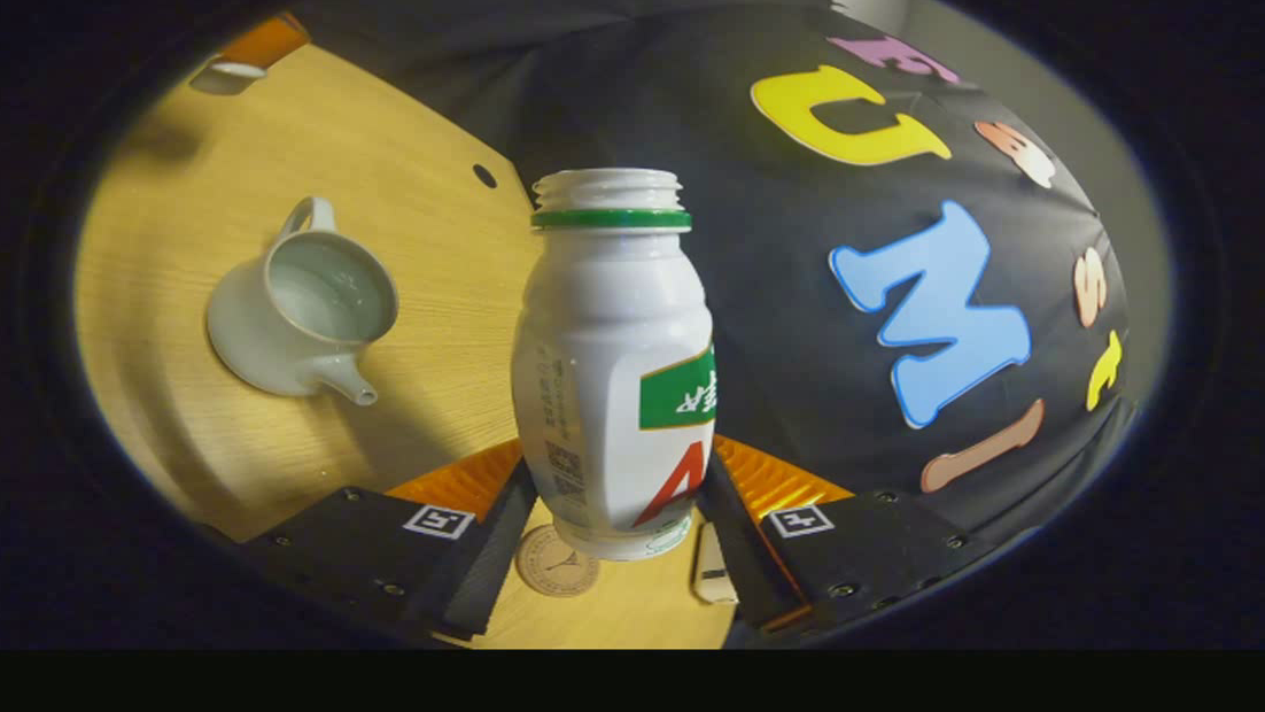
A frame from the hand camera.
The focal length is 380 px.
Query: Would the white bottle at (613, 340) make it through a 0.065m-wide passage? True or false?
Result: true
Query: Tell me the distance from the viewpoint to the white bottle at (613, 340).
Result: 8.2cm
